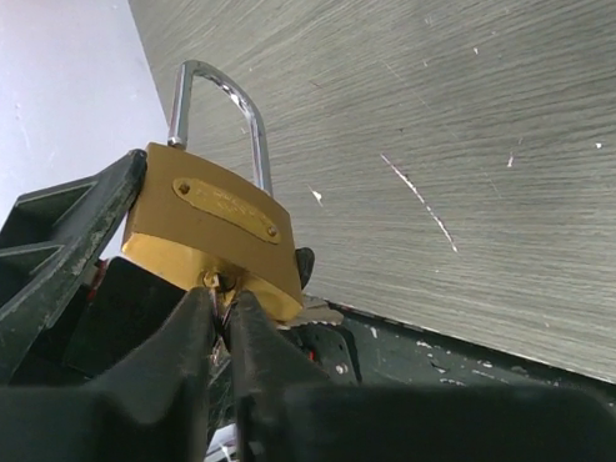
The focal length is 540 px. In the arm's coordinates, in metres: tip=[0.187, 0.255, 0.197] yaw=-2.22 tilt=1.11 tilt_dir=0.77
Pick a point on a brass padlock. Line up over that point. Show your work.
Brass padlock: pixel (208, 224)
Spot straight below the gripper: (294, 272)
Offset right in the image ≈ -0.017 m
Offset up in the image ≈ 0.013 m
Image right, in the arm's axes = (cos(yaw), sin(yaw)) = (cos(-2.22), sin(-2.22)) = (-0.605, -0.797)
Image up, in the arm's axes = (-sin(yaw), cos(yaw)) = (0.797, -0.605)
Move = offset right × image right + offset up × image up = -0.017 × (-0.605, -0.797) + 0.013 × (0.797, -0.605) = (0.021, 0.006) m
New position = tip + move = (0.187, 0.255) + (0.021, 0.006) = (0.208, 0.261) m
Length of the move = √(0.021² + 0.006²) = 0.022 m
Already lined up (within 0.02 m)? 0.022 ≥ 0.02, so no
